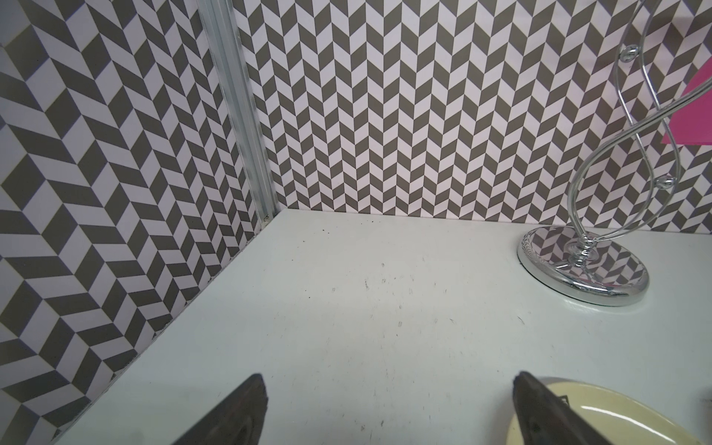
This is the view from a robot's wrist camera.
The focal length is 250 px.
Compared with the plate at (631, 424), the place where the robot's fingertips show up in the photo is higher.
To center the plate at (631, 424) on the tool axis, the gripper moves 0.198 m to the right and 0.119 m down.
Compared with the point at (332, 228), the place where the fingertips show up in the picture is lower.
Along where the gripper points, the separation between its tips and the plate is 0.048 m.
